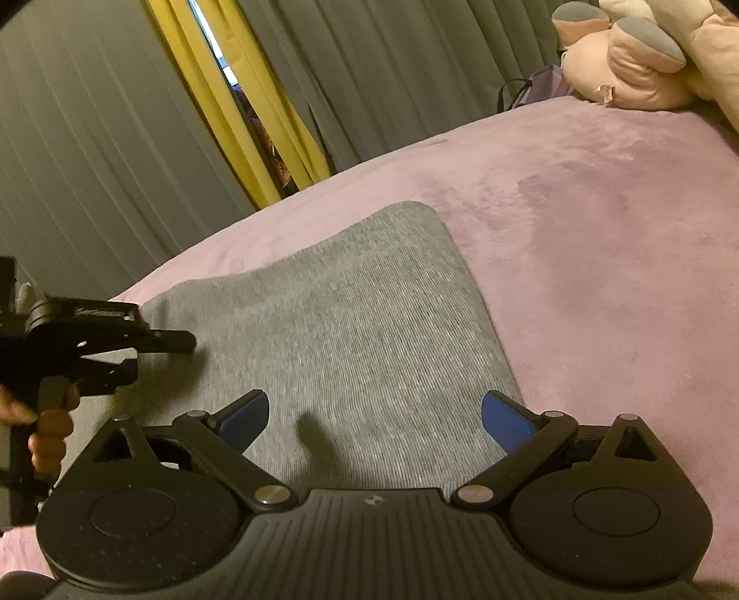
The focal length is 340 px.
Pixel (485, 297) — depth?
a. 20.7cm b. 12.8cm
a
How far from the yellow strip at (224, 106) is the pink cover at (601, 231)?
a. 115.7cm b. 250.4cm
a
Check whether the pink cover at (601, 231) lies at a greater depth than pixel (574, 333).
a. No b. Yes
b
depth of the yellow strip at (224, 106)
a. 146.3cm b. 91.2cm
b
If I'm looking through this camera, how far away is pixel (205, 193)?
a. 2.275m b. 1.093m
b
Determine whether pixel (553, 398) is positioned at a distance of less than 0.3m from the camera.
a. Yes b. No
a
